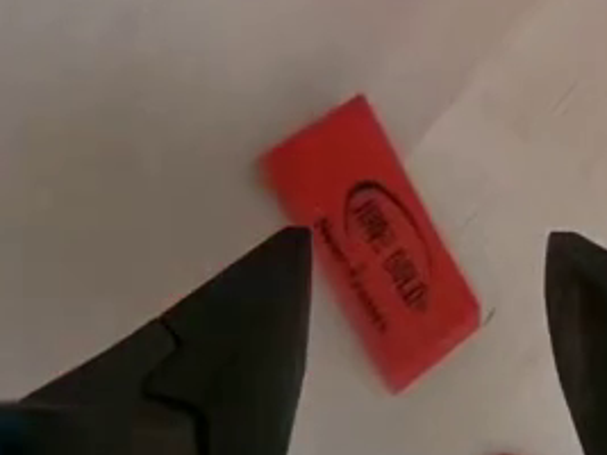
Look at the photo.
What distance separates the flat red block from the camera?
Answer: about 11.9 centimetres
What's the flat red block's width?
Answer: about 1.9 centimetres
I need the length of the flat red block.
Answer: about 4.7 centimetres
